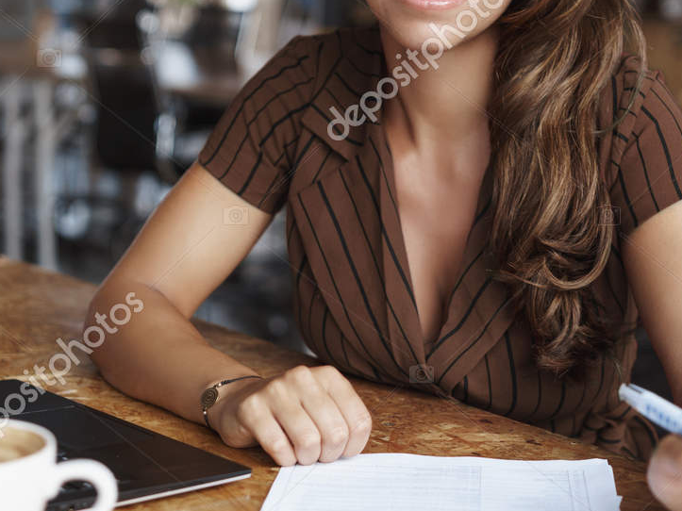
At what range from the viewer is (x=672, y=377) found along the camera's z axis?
3.92 feet

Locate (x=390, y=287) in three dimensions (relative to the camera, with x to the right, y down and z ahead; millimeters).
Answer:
(49, 30, 1350)

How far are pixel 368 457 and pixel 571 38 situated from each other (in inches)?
21.1

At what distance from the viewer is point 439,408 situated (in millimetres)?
1160

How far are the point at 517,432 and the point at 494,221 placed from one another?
287 millimetres

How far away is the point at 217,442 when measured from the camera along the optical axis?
3.46 ft

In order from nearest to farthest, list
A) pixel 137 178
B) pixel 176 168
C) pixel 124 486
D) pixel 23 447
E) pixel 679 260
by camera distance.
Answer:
pixel 23 447, pixel 124 486, pixel 679 260, pixel 176 168, pixel 137 178

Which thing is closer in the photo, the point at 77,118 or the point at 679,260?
the point at 679,260

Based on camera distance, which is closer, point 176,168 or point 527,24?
point 527,24

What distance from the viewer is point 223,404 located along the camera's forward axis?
1065 mm

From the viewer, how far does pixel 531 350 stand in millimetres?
1318

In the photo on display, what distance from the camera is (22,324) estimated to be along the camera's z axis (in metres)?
1.38

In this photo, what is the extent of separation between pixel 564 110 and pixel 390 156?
7.7 inches

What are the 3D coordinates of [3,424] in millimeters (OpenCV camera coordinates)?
(-172, 86, 708)

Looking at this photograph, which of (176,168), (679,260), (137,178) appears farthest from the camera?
(137,178)

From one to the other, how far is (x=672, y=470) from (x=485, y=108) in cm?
64

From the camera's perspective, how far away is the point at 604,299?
1338mm

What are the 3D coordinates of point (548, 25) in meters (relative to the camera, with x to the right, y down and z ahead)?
(0.20, -0.23, 1.35)

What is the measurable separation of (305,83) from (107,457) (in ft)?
2.04

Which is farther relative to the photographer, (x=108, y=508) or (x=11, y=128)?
(x=11, y=128)

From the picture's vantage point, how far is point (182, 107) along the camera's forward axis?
5.57 m

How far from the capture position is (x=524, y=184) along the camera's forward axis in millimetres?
1294

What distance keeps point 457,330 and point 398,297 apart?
0.07 m
